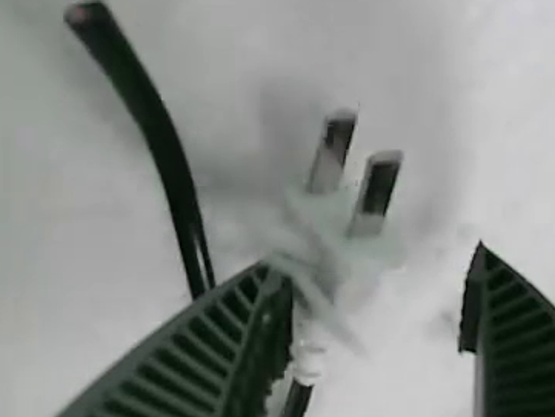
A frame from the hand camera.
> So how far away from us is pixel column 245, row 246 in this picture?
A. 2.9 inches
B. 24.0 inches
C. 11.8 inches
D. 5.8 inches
D
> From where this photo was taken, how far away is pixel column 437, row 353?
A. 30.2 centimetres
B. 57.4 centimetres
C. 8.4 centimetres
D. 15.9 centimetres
D
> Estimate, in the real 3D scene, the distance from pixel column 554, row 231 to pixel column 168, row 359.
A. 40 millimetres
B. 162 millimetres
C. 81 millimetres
C
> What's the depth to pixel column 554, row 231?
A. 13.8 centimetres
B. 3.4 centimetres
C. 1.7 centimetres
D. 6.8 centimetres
A
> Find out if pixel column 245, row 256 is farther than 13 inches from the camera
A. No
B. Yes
A
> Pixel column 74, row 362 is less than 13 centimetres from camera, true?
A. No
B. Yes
A
